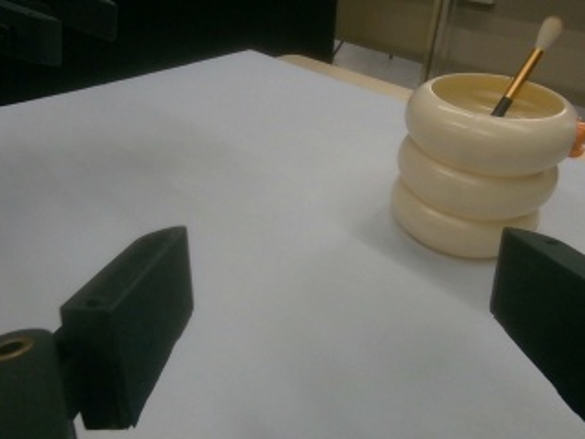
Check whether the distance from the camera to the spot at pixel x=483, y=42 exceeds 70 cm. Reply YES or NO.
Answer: YES.
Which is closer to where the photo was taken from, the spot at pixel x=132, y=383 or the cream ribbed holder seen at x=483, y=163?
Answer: It's the spot at pixel x=132, y=383.
